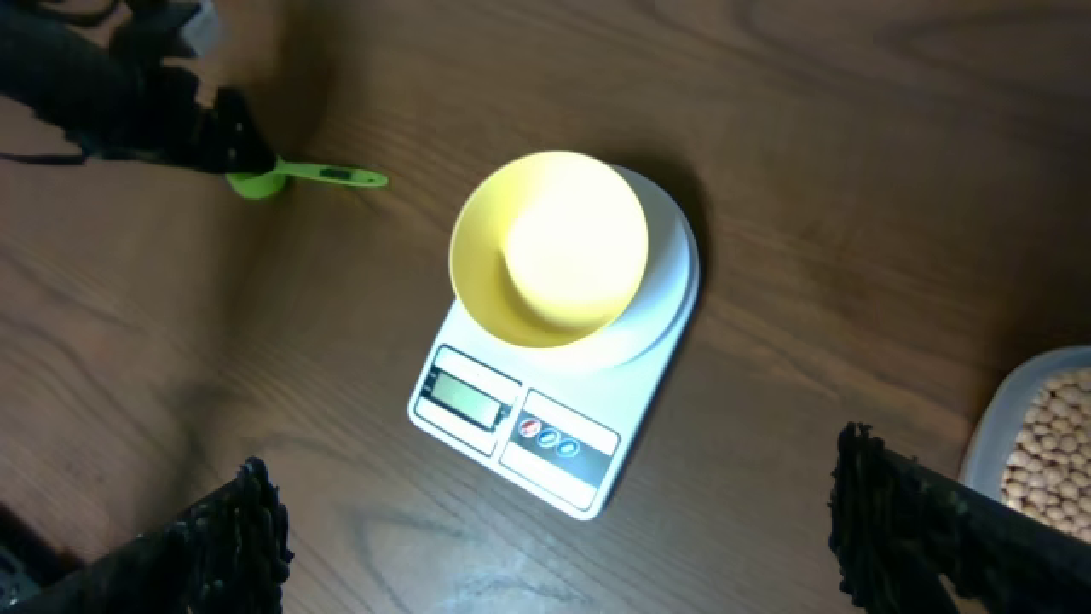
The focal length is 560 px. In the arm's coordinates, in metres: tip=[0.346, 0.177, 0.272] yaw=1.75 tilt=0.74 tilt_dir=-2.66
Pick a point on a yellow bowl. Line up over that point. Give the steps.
Yellow bowl: pixel (551, 227)
Where the gripper would land: (657, 471)
Error right in the image ~ -0.057 m
Error up in the image ~ 0.155 m
Image right, in the arm's axes = (cos(yaw), sin(yaw)) = (cos(1.75), sin(1.75)) = (-0.178, 0.984)
Image up, in the arm's axes = (-sin(yaw), cos(yaw)) = (-0.984, -0.178)
Move = error right * image right + error up * image up = -0.057 * (-0.178, 0.984) + 0.155 * (-0.984, -0.178) = (-0.142, -0.084) m
New position = tip + move = (0.346, 0.177) + (-0.142, -0.084) = (0.204, 0.093) m
Distance to move = sqrt((-0.142)**2 + (-0.084)**2) = 0.165 m
Lined up to begin with (within 0.02 m)? 0.165 >= 0.02, so no
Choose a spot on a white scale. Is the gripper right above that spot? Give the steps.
White scale: pixel (539, 410)
Where the gripper would land: (657, 471)
Error right in the image ~ -0.073 m
Error up in the image ~ 0.039 m
Image right, in the arm's axes = (cos(yaw), sin(yaw)) = (cos(1.75), sin(1.75)) = (-0.178, 0.984)
Image up, in the arm's axes = (-sin(yaw), cos(yaw)) = (-0.984, -0.178)
Move = error right * image right + error up * image up = -0.073 * (-0.178, 0.984) + 0.039 * (-0.984, -0.178) = (-0.025, -0.079) m
New position = tip + move = (0.346, 0.177) + (-0.025, -0.079) = (0.321, 0.098) m
Distance to move = sqrt((-0.025)**2 + (-0.079)**2) = 0.083 m
Lined up (within 0.02 m)? 0.083 >= 0.02, so no
